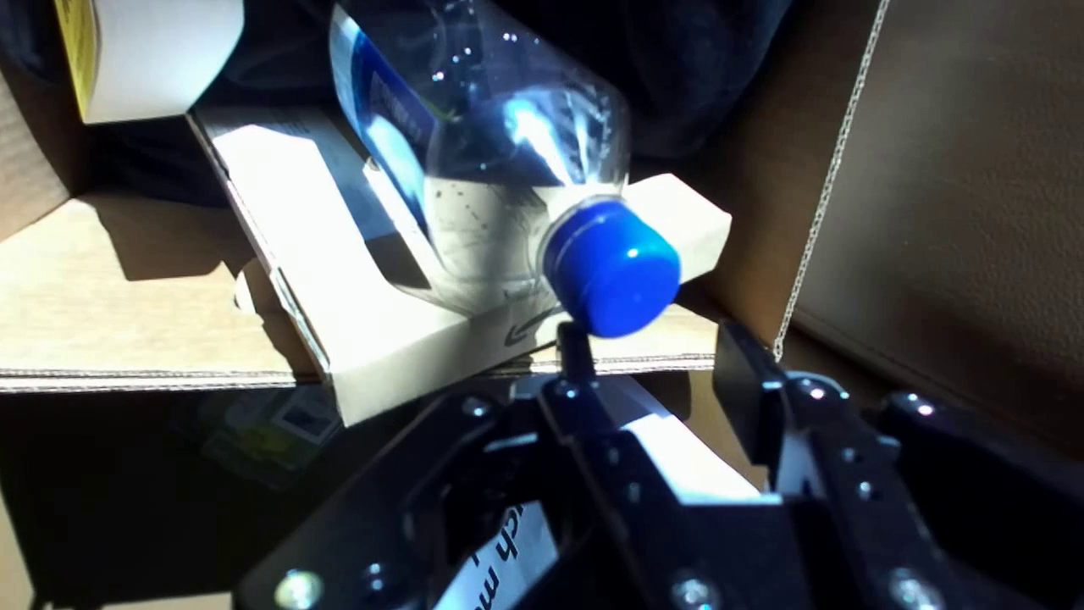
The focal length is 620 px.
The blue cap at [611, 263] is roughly 0.033 m across.
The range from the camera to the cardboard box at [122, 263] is 0.262 m.
